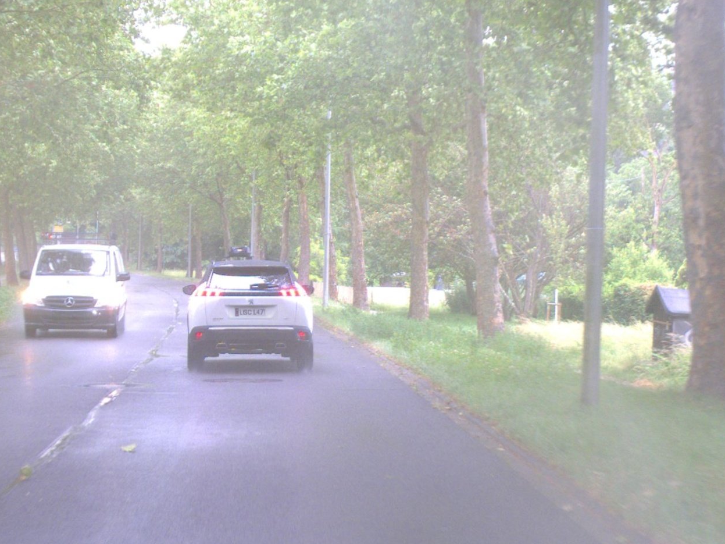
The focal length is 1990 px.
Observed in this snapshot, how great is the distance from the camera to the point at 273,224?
26757 millimetres

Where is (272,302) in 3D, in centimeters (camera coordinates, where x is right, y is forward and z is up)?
(-121, 2671, -41)

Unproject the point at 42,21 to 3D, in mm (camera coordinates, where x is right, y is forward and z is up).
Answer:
(-7339, 45600, 5703)

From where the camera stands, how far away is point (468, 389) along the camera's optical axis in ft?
73.7

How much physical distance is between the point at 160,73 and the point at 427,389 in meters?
36.6

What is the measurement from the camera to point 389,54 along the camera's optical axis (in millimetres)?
41059

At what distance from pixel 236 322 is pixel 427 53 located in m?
15.3

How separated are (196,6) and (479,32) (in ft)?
37.0

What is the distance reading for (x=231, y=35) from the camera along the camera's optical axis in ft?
170

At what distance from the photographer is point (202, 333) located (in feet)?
87.3

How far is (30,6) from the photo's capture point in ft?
128

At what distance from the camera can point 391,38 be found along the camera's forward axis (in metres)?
40.3

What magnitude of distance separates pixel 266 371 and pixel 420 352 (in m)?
4.05

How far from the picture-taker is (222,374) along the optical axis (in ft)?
87.8

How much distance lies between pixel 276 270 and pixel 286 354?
3.99 feet

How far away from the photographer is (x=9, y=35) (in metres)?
42.6

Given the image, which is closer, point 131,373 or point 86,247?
point 131,373

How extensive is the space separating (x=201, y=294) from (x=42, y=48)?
2034 cm

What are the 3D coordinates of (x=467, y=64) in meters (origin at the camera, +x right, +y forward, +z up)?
(2.14, 40.52, 4.18)
